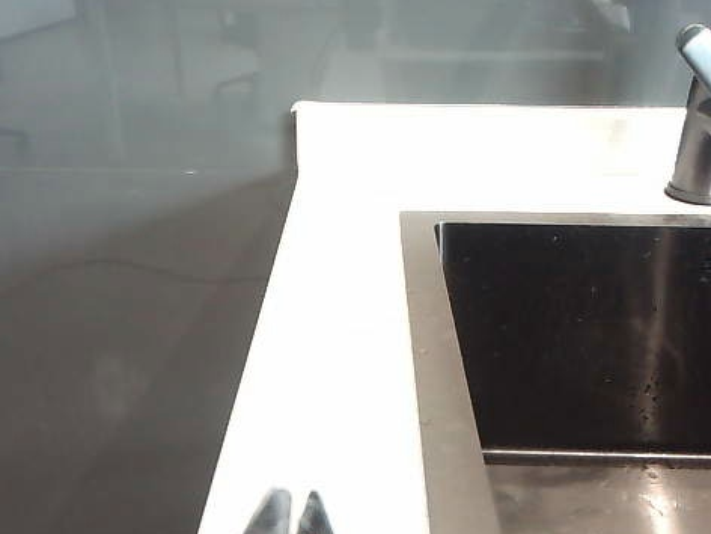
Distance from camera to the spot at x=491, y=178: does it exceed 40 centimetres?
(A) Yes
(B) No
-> (A)
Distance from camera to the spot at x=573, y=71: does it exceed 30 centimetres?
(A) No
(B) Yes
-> (B)
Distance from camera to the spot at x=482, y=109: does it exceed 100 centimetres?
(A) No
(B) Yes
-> (A)
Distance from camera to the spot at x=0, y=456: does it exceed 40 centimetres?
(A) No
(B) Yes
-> (B)
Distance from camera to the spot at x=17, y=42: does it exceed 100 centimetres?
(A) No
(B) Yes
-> (A)
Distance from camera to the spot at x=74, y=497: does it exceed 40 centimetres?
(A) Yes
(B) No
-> (A)
